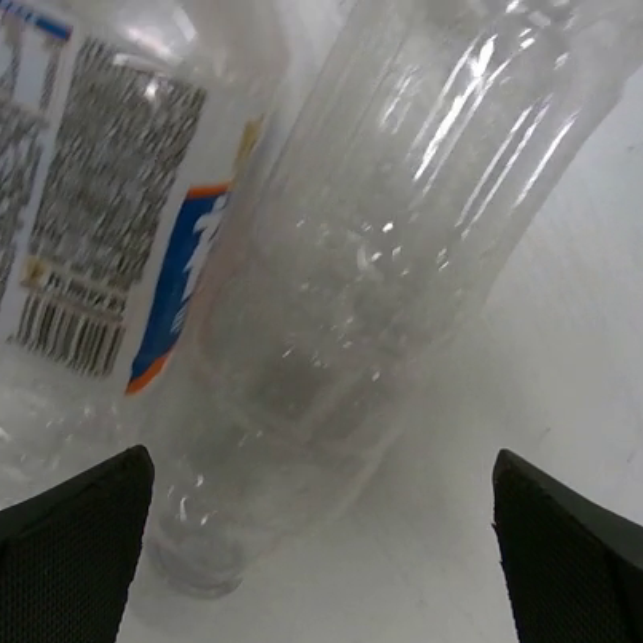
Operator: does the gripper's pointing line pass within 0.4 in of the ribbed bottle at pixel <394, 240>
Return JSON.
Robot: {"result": false}
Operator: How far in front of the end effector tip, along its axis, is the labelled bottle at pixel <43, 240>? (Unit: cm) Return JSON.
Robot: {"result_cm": 2.4}
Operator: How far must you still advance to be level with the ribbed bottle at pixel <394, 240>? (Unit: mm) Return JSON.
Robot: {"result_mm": 76}
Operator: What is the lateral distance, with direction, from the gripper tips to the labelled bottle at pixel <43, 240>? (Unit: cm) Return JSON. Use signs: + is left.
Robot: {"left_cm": 5.7}
